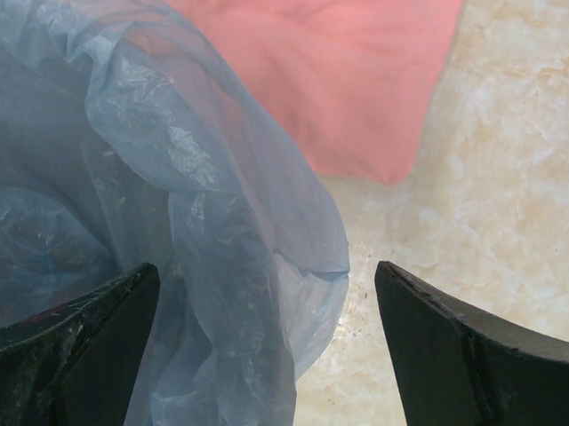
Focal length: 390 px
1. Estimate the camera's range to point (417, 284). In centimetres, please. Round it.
12 centimetres
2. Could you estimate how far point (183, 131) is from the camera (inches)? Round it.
5 inches
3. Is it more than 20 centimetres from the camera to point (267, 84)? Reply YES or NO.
YES
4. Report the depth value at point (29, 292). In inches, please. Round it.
11 inches
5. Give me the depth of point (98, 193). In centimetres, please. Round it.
28 centimetres
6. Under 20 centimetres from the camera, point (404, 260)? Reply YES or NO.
NO
